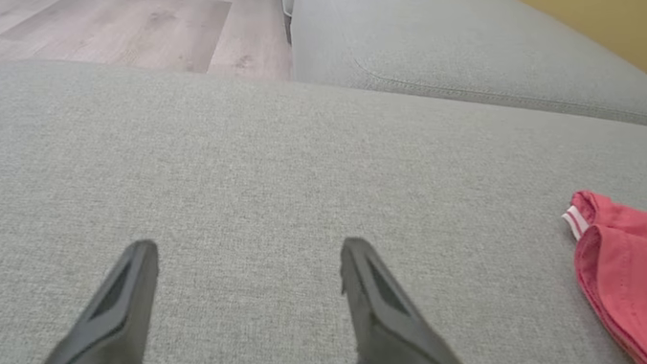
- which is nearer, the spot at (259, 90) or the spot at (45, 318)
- The spot at (45, 318)
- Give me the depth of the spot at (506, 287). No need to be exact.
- 261 millimeters
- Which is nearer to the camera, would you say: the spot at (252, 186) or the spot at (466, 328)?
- The spot at (466, 328)
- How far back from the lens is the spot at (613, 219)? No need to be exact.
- 290 millimeters
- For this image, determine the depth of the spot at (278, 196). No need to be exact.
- 289 millimeters
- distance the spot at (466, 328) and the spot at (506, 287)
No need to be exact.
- 41 millimeters
